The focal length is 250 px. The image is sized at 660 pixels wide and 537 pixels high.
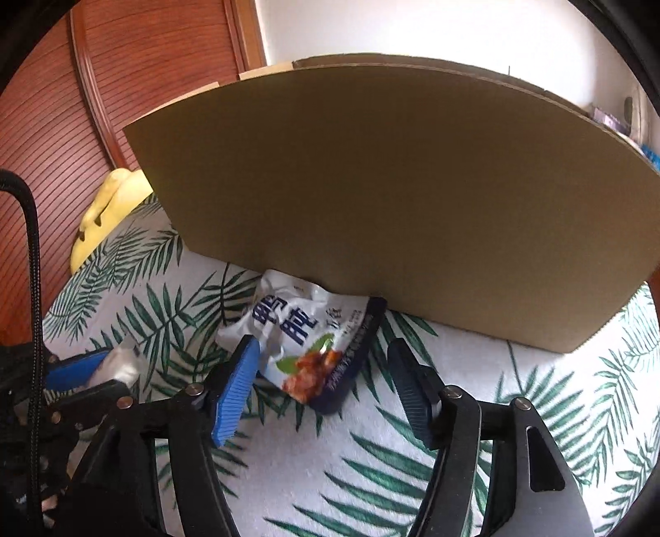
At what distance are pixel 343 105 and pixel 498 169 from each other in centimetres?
4.8

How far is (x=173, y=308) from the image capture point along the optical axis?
16.0 centimetres

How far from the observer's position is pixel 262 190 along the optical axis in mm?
104

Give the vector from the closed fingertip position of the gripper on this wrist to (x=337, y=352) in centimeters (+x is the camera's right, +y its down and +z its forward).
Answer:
(0.5, 0.0, -1.6)

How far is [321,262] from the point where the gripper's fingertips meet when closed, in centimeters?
4.2

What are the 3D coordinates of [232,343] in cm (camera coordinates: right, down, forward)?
(-4.9, 3.8, 12.9)

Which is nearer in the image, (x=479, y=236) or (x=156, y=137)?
(x=479, y=236)

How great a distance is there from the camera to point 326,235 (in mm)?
111

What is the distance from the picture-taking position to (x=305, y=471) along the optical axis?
0.090 metres

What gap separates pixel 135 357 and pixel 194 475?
0.094 m

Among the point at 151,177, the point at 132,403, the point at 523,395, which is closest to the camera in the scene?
the point at 132,403

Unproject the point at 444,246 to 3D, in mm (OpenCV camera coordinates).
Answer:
(46, -10, 88)

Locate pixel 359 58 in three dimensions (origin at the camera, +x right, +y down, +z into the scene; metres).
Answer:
(0.040, -0.238, 0.204)

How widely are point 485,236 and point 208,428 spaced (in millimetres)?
110

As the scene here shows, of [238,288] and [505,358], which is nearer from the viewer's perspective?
[505,358]

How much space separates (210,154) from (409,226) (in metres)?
0.090

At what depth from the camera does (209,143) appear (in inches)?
3.59

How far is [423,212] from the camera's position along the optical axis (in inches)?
3.16

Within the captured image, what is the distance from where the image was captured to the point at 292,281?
0.486ft

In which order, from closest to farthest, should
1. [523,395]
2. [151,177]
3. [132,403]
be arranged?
1. [132,403]
2. [523,395]
3. [151,177]

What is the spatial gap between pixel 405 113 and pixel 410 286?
0.079 m

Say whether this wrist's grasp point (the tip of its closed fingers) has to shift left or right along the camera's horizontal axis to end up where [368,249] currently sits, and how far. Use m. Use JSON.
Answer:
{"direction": "right", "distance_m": 0.018}

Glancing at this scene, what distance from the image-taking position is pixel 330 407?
9.7 cm

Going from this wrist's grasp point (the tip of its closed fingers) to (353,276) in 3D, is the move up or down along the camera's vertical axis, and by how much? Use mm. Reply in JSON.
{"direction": "up", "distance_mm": 35}

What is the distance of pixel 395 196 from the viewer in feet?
0.264

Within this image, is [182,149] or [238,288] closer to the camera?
[182,149]

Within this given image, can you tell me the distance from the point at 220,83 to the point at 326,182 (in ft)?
3.627
